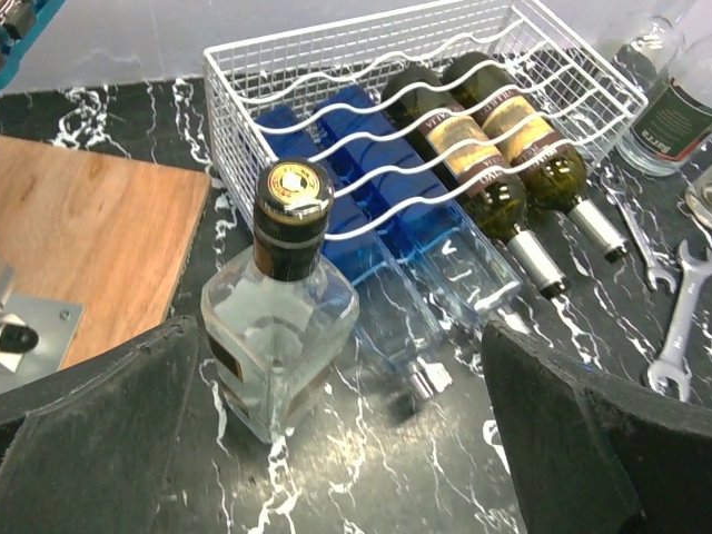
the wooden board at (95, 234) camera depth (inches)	17
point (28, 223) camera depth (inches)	17
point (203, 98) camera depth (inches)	23
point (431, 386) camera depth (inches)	15
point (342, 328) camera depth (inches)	10
